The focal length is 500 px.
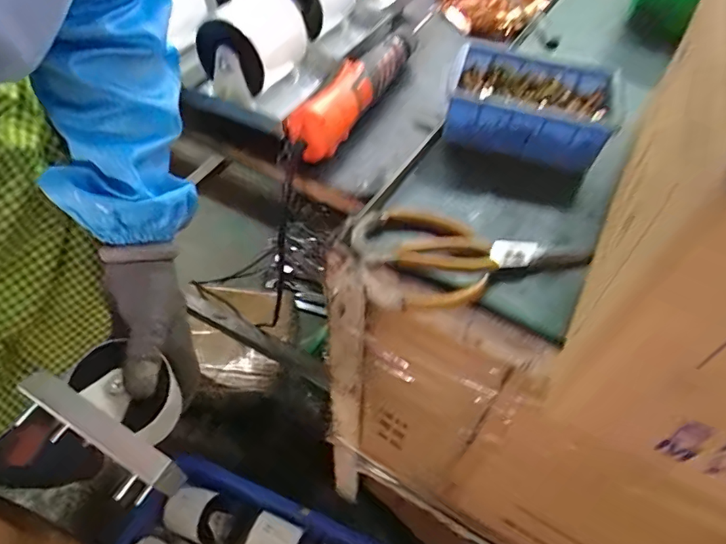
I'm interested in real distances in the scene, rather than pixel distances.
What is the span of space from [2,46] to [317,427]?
89.3cm

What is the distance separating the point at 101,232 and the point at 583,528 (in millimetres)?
474

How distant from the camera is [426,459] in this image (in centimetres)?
53.3

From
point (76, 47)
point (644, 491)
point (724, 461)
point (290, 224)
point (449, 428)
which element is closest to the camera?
point (724, 461)

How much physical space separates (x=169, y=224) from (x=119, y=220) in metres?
0.041

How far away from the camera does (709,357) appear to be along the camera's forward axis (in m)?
0.210

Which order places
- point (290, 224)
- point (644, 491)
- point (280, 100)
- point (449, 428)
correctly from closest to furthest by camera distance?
point (644, 491)
point (449, 428)
point (280, 100)
point (290, 224)

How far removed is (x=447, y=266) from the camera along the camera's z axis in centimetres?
36.1

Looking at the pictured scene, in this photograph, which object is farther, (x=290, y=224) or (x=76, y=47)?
(x=290, y=224)

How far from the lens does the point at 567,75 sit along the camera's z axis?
0.459 m

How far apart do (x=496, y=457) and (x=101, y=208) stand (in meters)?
0.390

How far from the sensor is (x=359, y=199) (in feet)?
1.398

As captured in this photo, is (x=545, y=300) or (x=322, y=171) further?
(x=322, y=171)

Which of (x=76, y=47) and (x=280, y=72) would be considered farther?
(x=280, y=72)

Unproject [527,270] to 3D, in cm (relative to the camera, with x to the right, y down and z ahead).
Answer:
(12.0, -0.1, 37.4)

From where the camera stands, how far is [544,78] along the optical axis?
0.467 m

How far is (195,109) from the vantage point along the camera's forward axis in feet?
1.512

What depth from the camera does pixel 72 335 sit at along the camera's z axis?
0.595m

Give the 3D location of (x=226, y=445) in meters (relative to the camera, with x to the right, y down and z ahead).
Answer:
(-0.305, 0.387, 1.087)

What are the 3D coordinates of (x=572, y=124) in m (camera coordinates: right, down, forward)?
(0.163, -0.116, 0.405)

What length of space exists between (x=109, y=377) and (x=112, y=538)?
658 mm

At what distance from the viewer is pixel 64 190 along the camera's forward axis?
0.359 meters

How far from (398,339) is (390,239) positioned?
9.5 cm
